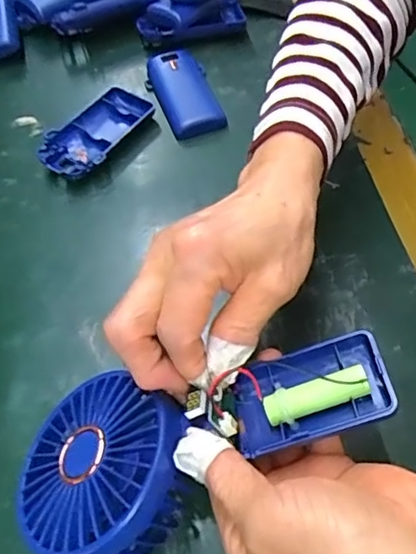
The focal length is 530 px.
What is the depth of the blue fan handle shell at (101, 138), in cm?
41.4
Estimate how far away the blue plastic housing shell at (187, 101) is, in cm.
43.8
